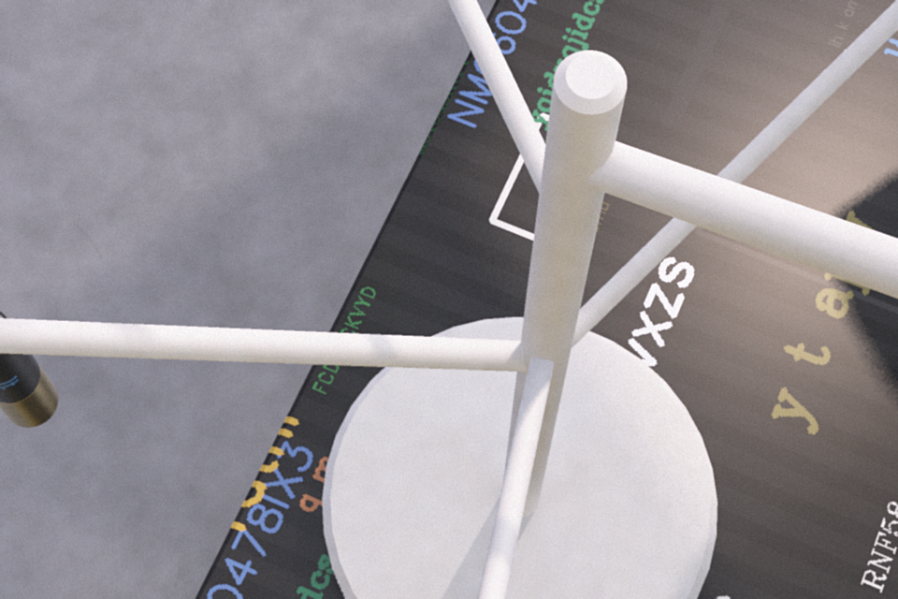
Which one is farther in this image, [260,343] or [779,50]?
[779,50]

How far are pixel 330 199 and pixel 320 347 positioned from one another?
1099mm

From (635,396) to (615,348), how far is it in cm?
1.9

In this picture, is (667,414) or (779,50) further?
(779,50)

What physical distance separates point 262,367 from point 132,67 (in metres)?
0.335

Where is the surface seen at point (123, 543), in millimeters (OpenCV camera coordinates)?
(-277, 207, 1354)

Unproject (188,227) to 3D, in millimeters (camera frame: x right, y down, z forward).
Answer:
(-240, -66, 1465)

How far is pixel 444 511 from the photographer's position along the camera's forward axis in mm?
538

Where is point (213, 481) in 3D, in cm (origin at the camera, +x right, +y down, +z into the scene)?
(-20.3, 15.7, 137.4)

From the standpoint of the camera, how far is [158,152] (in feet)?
4.903

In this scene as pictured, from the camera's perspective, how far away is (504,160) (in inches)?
23.77

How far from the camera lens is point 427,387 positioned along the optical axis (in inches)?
21.84

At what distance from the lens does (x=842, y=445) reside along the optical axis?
1.843 feet

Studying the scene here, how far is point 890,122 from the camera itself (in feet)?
2.003

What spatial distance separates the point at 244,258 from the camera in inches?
57.23

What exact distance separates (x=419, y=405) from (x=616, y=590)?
0.302 feet

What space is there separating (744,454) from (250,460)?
870 millimetres

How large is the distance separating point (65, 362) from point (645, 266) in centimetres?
108.1

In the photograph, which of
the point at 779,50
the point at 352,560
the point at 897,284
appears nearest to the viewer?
the point at 897,284

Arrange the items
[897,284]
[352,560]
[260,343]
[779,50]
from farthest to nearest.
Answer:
[779,50], [352,560], [260,343], [897,284]

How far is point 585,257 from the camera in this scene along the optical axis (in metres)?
0.340

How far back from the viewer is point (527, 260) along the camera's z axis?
0.588 metres

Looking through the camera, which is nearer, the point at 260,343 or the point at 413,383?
the point at 260,343
